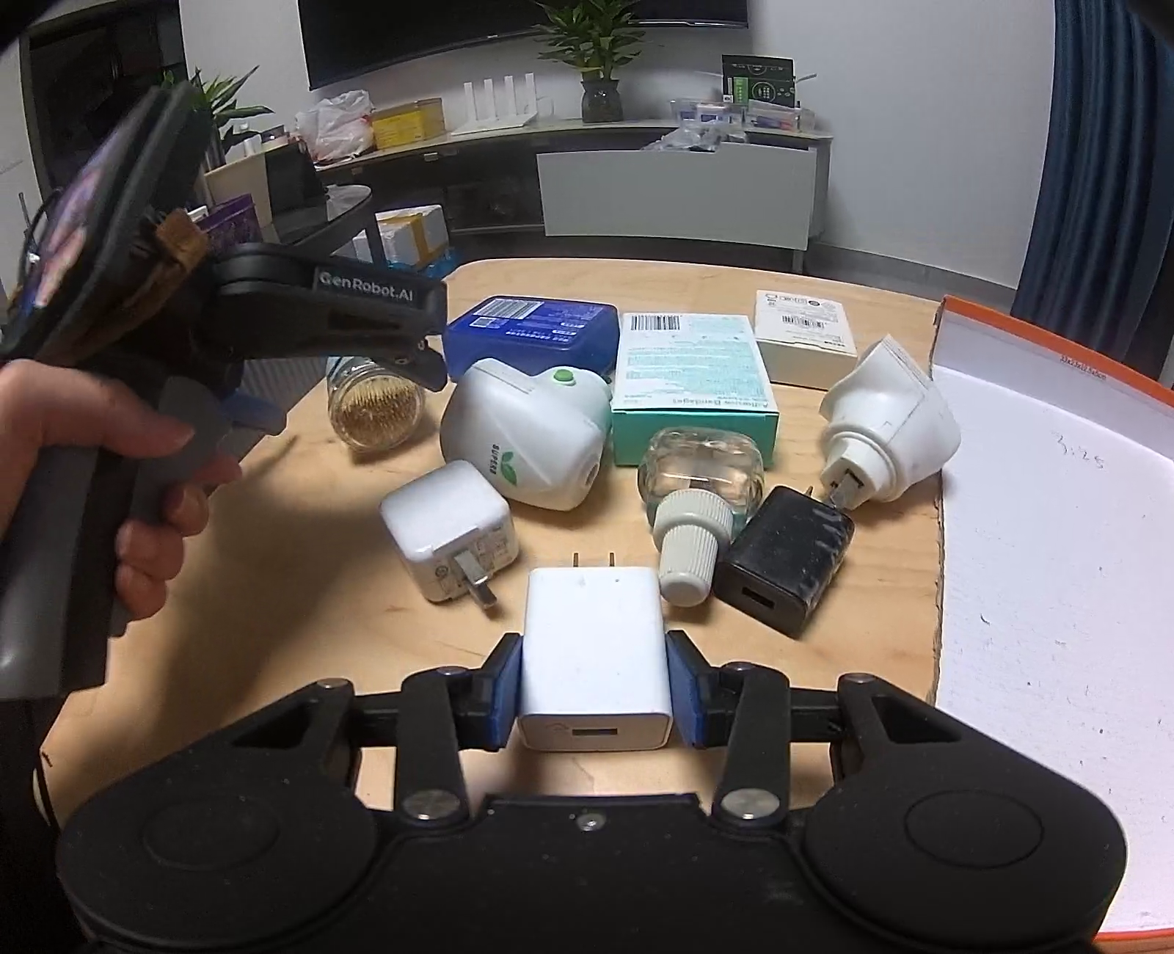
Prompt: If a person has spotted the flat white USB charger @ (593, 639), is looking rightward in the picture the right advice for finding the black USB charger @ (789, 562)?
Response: yes

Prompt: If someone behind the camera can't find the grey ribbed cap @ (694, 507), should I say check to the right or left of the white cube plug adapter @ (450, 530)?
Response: right

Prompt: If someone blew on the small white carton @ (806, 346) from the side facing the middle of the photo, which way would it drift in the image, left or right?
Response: right

